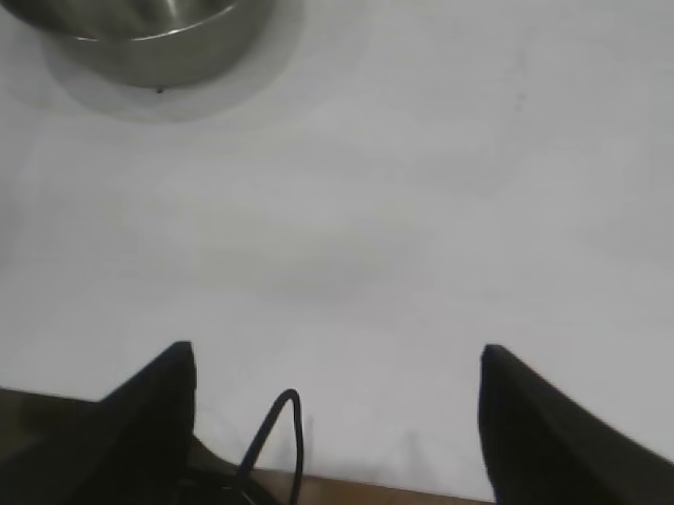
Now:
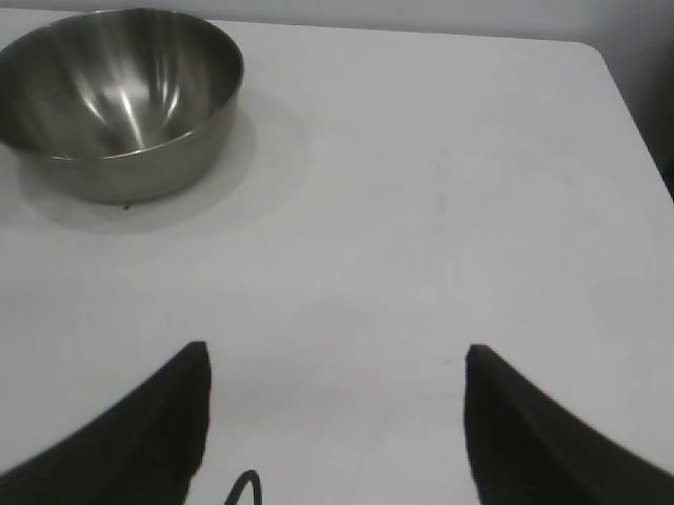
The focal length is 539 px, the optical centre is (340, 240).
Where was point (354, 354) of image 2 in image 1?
[402, 274]
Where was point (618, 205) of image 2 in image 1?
out of view
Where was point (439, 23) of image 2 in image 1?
out of view
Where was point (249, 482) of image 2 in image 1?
[289, 399]
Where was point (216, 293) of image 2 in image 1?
[257, 197]
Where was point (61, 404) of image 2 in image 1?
[103, 307]
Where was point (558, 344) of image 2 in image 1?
[631, 276]
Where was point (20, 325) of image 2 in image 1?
[58, 221]
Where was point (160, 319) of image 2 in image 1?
[199, 223]
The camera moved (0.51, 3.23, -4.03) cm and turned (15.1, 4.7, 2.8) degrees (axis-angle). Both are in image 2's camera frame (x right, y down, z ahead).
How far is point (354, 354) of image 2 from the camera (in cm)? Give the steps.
In image 1: (402, 274)
Lens distortion: small
Without the rotation = (402, 274) rotated by (-15.1, -4.7, -2.8) degrees = (365, 420)
Disparity in y = 420 − 354 = 66 px
Pixels from centre = 420 − 240 = 180 px
Depth = (focal length × move down − pixels from centre × move ahead) / disparity = (539 × 3.23 − 180 × (-4.03)) / 66 = (1740.97 − (-725.4)) / 66 = 2466.37 / 66 = 37.4 cm
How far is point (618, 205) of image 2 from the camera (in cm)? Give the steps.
In image 1: out of view, so can't triangulate
Estimated depth ≈ 47.8 cm
